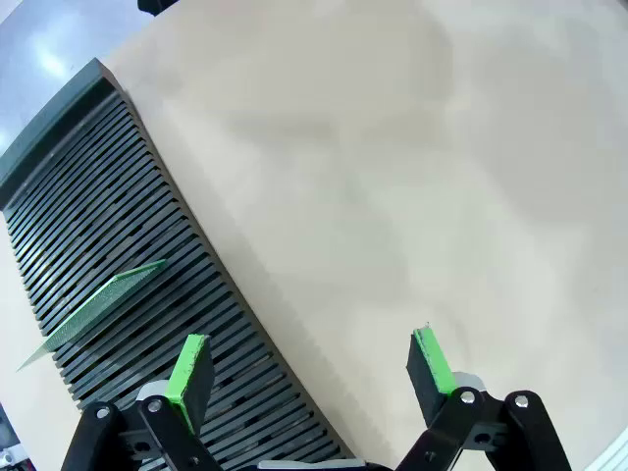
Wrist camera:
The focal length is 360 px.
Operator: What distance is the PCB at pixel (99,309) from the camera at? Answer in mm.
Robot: 230 millimeters.
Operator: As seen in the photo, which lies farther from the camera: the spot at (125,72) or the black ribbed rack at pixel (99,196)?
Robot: The spot at (125,72).
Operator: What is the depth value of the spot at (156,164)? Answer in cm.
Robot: 24.9 centimeters.
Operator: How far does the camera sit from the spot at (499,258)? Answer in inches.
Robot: 9.3 inches.
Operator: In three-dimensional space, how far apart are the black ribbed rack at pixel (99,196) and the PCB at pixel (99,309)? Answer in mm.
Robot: 90 millimeters.
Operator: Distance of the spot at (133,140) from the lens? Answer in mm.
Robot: 251 millimeters.
